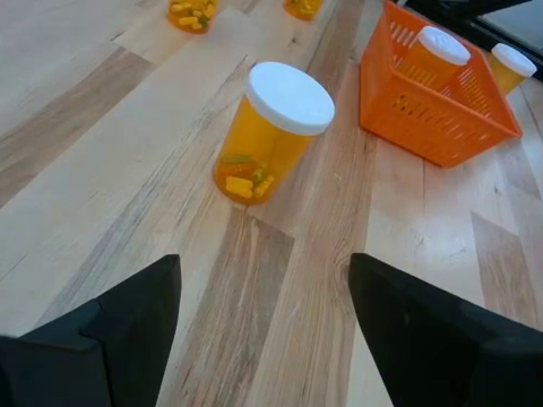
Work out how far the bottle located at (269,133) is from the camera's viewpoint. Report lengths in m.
~0.171 m
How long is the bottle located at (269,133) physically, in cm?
~7.7 cm
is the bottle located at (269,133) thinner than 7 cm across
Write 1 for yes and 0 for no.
1
